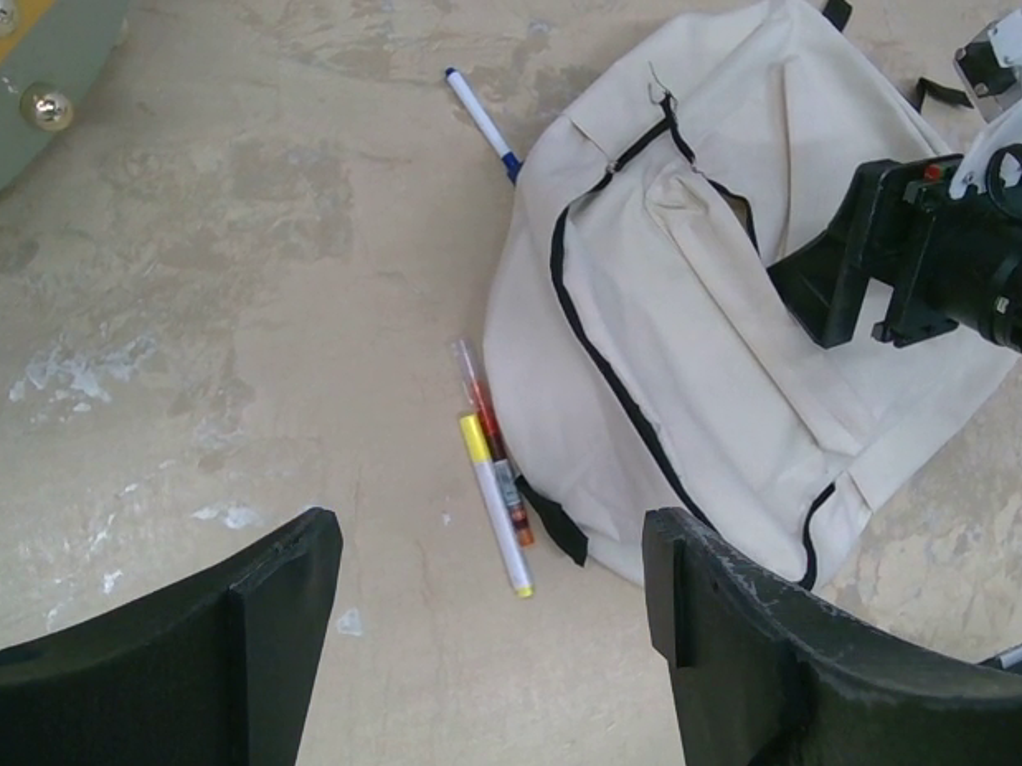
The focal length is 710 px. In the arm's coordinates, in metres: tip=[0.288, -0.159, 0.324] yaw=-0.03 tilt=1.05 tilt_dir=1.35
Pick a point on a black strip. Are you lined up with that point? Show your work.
Black strip: at (563, 532)
Spot straight below the gripper: (361, 533)
Offset right in the picture ≈ 0.124 m
Offset up in the picture ≈ 0.003 m
Picture right, in the arm's axes = (cos(yaw), sin(yaw)) = (cos(-0.03), sin(-0.03)) = (1.000, -0.030)
Picture up, in the arm's axes = (-sin(yaw), cos(yaw)) = (0.030, 1.000)
Move = offset right × picture right + offset up × picture up = 0.124 × (1.000, -0.030) + 0.003 × (0.030, 1.000) = (0.124, -0.001) m
Target = tip + move = (0.288, -0.159) + (0.124, -0.001) = (0.412, -0.160) m
Distance to move = √(0.124² + (-0.001)²) = 0.124 m
Lined up (within 0.02 m)? 0.124 ≥ 0.02, so no
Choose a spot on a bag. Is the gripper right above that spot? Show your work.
Bag: at (679, 405)
Spot straight below the gripper: (361, 533)
Offset right in the picture ≈ 0.194 m
Offset up in the picture ≈ 0.085 m
Picture right, in the arm's axes = (cos(yaw), sin(yaw)) = (cos(-0.03), sin(-0.03)) = (1.000, -0.030)
Picture up, in the arm's axes = (-sin(yaw), cos(yaw)) = (0.030, 1.000)
Move = offset right × picture right + offset up × picture up = 0.194 × (1.000, -0.030) + 0.085 × (0.030, 1.000) = (0.197, 0.079) m
Target = tip + move = (0.288, -0.159) + (0.197, 0.079) = (0.485, -0.080) m
Distance to move = √(0.197² + 0.079²) = 0.212 m
Lined up (within 0.02 m)? 0.212 ≥ 0.02, so no
